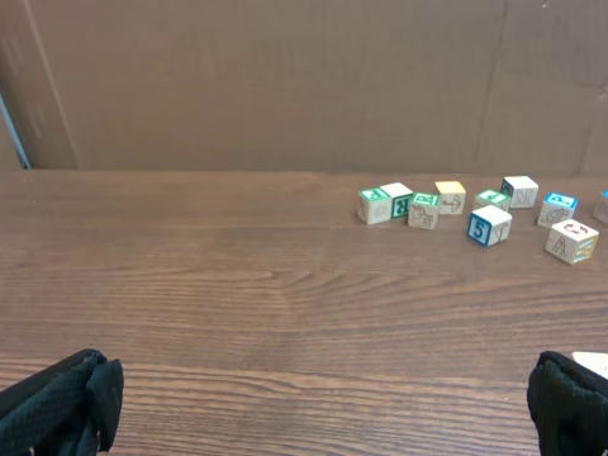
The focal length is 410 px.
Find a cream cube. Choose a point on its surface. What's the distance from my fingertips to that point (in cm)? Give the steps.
Where the fingertips would meet: pixel (307, 374), depth ≈ 9.5 cm
Cream cube: pixel (451, 189), depth ≈ 48.5 cm
Ahead = object depth - fingertip depth = 48.5 - 9.5 = 39.0 cm
Right of the fingertips ≈ 16.6 cm
Down from the fingertips ≈ -8.1 cm
Distance = √(ahead² + right² + down²) = √(39.0² + 16.6² + (-8.1)²) = 43.2 cm
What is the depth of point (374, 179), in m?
0.588
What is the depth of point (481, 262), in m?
0.408
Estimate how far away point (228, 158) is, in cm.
64.6
